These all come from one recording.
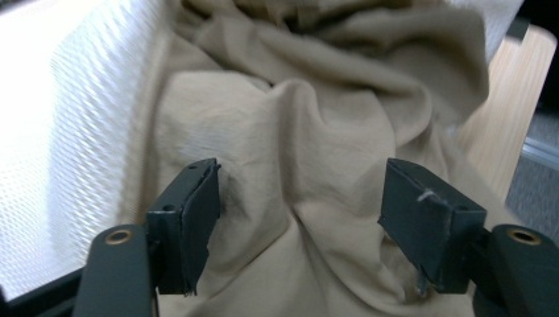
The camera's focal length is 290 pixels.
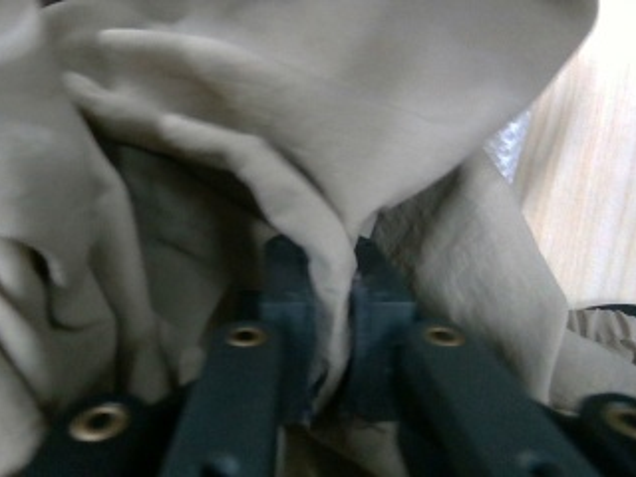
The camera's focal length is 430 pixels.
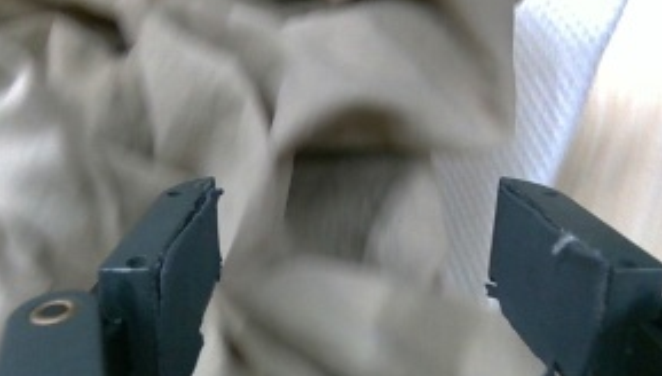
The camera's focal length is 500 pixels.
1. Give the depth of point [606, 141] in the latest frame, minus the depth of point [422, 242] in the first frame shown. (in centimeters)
16.2
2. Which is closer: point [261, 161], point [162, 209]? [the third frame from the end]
point [162, 209]
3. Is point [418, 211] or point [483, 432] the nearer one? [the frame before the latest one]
point [483, 432]
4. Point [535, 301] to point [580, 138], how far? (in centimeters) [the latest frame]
17.3
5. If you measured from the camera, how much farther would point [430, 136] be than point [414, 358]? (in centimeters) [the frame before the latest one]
2.0
